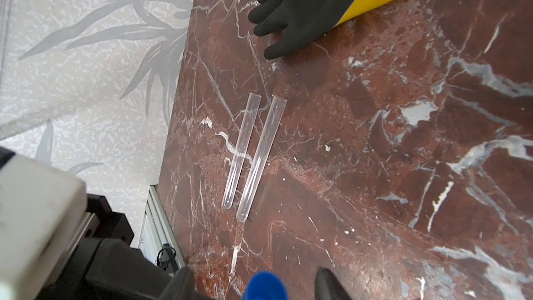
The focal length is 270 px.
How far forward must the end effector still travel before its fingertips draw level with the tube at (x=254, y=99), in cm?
Close to 25.6 centimetres.

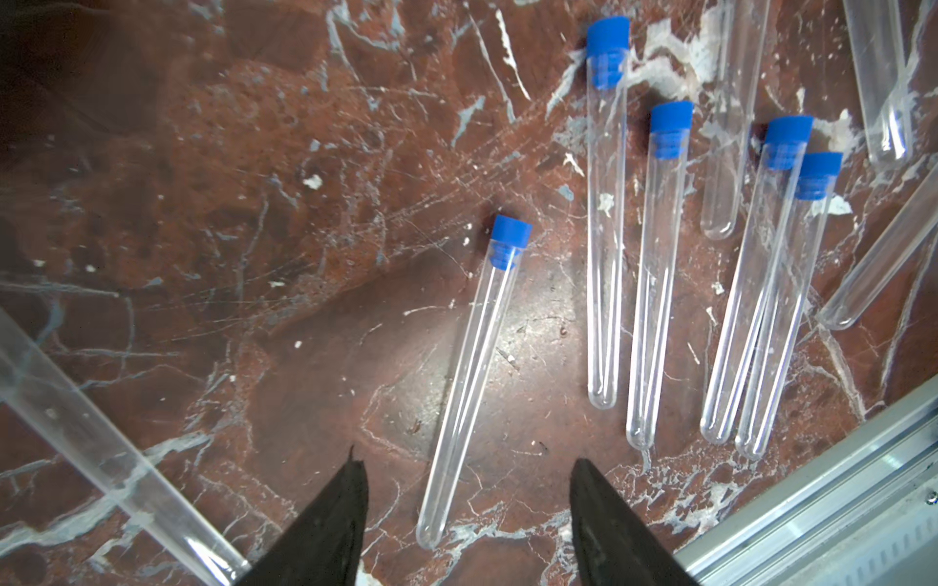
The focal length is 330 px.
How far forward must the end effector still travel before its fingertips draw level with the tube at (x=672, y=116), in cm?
Close to 9.0 centimetres.

